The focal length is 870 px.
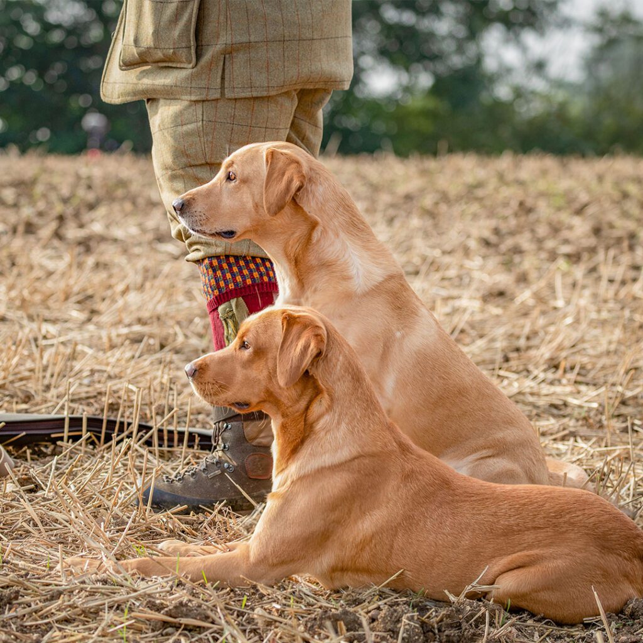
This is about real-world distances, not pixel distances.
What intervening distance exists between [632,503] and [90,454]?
2.62 meters

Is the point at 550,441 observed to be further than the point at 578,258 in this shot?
No

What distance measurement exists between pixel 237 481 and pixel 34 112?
23.5 metres

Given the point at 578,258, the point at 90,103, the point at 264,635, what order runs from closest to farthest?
the point at 264,635, the point at 578,258, the point at 90,103

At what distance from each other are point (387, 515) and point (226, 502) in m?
1.09

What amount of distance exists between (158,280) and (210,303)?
11.7 feet

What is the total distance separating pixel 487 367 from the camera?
6023mm

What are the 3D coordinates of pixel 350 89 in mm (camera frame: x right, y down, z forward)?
(881, -7003, 26172)

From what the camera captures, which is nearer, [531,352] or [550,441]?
[550,441]

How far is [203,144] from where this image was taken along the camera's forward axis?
3.95 meters

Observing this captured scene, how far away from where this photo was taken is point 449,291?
7.62 metres

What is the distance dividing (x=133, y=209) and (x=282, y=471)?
7.89m

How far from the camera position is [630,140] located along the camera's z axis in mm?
27516

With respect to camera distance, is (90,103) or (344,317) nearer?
(344,317)

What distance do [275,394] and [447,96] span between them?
85.9ft

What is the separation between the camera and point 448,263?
331 inches

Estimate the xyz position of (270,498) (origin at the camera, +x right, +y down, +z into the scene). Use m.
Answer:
(-0.18, 0.63, 3.09)

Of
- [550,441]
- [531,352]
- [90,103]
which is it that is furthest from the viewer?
[90,103]

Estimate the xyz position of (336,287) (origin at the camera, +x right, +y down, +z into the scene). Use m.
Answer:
(0.06, -0.15, 3.80)

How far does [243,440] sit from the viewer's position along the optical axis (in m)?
3.94

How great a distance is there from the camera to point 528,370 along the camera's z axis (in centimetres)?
603

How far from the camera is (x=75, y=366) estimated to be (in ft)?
17.8

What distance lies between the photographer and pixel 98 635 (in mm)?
2639
